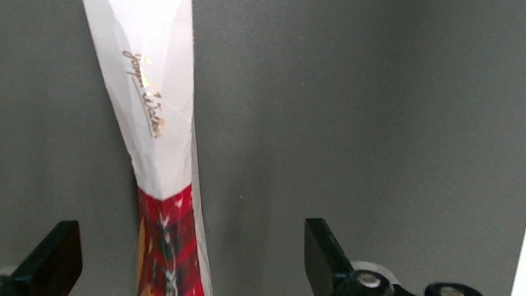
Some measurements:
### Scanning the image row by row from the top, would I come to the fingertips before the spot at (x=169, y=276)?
yes

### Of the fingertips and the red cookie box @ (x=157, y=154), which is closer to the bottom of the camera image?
the fingertips

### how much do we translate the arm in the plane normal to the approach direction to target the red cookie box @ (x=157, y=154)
left 0.010 m, up 0.037 m

